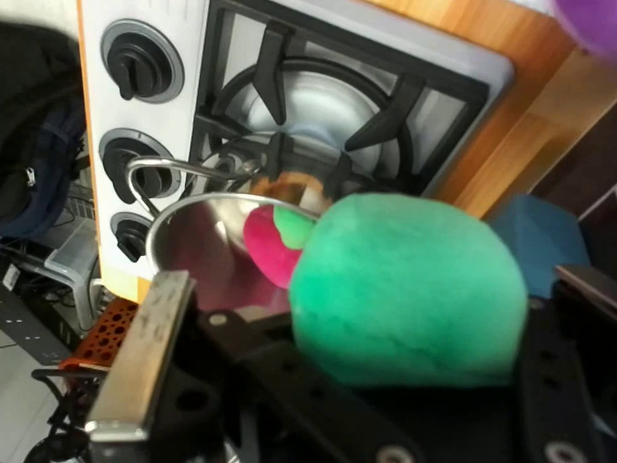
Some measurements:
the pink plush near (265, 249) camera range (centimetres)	27
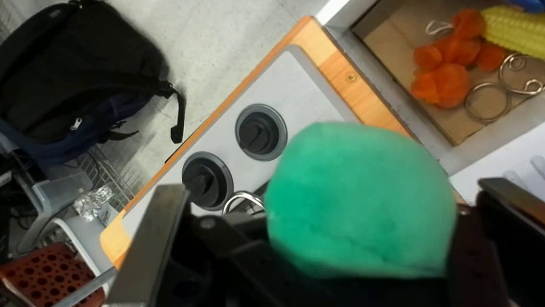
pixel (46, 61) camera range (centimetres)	99
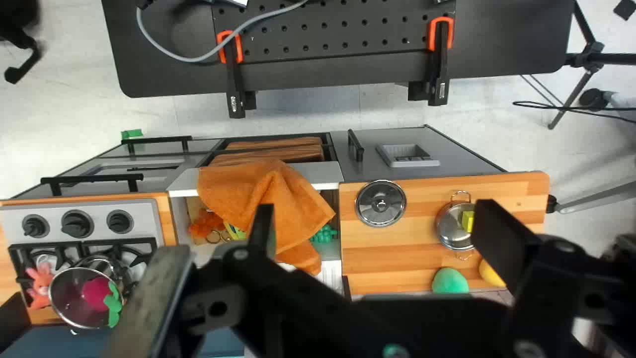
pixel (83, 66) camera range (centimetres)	113
